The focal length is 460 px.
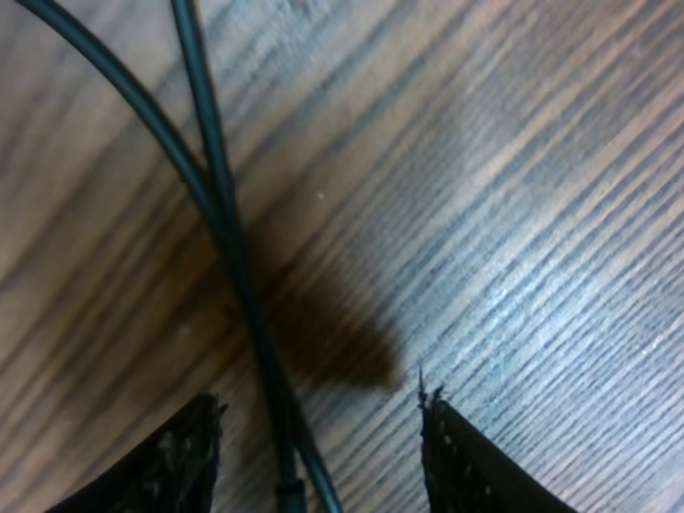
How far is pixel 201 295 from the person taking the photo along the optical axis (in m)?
0.098

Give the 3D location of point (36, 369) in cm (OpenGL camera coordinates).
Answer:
(-6.7, -2.5, -9.9)

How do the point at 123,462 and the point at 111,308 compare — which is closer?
the point at 123,462

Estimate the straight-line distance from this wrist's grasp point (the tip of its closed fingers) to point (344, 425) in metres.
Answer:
0.016

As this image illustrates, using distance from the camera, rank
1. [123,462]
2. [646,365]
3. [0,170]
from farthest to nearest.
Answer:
[646,365] → [0,170] → [123,462]

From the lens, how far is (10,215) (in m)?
0.090

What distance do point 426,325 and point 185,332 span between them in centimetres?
5.3

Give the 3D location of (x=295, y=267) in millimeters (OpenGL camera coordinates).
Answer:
(-10, -2, -98)

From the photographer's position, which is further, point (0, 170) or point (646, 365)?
point (646, 365)

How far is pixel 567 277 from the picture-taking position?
0.105 metres

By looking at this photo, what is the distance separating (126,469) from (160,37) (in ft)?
0.240

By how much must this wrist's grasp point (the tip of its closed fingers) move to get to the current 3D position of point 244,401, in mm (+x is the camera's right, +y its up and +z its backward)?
(-18, 1, -10)

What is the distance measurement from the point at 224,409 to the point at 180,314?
25 millimetres

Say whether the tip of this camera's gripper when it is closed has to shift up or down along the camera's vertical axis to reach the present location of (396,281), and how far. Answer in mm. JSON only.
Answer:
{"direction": "up", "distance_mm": 28}

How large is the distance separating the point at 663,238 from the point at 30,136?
0.134 m

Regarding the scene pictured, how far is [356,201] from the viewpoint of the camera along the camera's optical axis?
96 millimetres

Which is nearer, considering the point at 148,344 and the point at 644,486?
the point at 148,344

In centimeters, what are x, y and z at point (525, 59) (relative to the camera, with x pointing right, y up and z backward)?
(3.6, 3.9, -9.2)

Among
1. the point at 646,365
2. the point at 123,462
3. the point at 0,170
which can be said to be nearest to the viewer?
the point at 123,462

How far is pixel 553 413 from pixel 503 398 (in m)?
0.014

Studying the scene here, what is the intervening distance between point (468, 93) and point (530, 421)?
7.9 centimetres

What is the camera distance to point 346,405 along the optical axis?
10.8 cm

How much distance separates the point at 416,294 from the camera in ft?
0.337

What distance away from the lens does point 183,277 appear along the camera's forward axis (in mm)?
96

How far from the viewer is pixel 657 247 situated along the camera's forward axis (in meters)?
0.105

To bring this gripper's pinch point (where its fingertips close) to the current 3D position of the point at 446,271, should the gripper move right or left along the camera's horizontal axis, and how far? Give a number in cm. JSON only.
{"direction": "right", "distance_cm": 2.7}

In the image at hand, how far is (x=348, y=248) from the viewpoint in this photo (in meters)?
0.098
